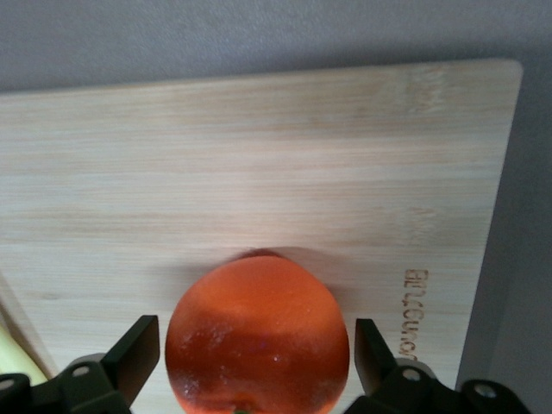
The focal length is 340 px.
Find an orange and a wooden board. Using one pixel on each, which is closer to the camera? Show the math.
Orange: at (257, 331), depth ≈ 11.7 cm
Wooden board: at (260, 155), depth ≈ 13.9 cm
Compare the depths: 11.7 < 13.9
Closer: orange
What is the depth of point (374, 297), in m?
0.161
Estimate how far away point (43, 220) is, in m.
0.167
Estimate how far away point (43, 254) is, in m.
0.177
